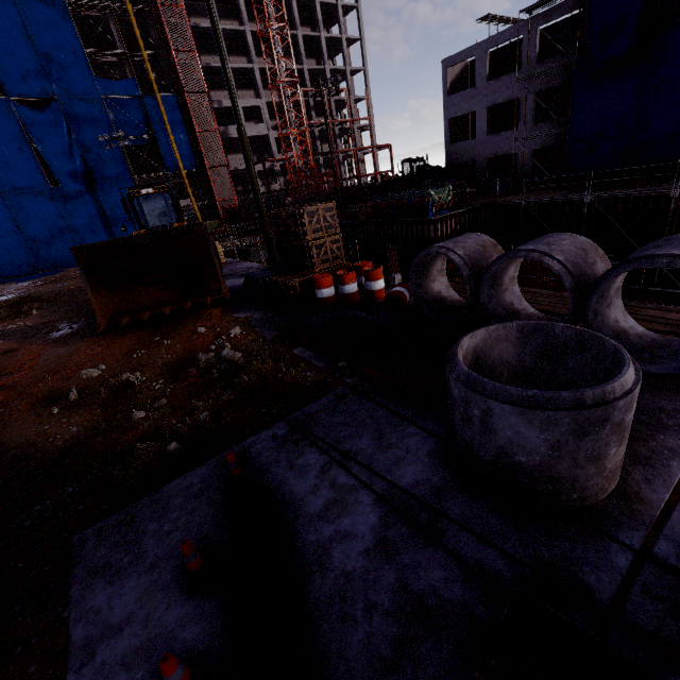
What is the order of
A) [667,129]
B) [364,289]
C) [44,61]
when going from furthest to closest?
[44,61], [667,129], [364,289]

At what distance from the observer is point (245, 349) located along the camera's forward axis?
8008 millimetres

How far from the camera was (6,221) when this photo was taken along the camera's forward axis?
114 ft

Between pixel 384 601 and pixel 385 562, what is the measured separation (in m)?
0.32

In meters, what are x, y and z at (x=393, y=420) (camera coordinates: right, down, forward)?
(0.76, 1.14, 4.82)

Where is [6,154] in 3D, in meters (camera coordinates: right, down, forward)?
(-33.03, -18.39, 33.72)

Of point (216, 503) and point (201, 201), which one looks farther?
point (201, 201)

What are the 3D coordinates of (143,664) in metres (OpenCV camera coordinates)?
(-1.54, 2.55, 2.68)

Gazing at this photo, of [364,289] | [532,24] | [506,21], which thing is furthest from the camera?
[506,21]

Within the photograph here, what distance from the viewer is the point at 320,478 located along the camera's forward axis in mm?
4082

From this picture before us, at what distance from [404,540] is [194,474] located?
9.34 feet

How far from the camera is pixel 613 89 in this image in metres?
21.7

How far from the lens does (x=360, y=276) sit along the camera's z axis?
1011cm

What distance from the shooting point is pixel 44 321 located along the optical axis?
14.4 m

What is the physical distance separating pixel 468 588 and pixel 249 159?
14.9 m

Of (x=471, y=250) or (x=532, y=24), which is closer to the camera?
(x=471, y=250)

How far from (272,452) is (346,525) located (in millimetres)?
1587

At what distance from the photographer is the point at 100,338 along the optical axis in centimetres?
1016

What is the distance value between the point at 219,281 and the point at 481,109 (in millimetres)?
30804

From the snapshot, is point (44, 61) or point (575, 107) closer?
point (575, 107)

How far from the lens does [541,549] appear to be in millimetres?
2941

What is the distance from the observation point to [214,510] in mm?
3924

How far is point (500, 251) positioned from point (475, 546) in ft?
18.8
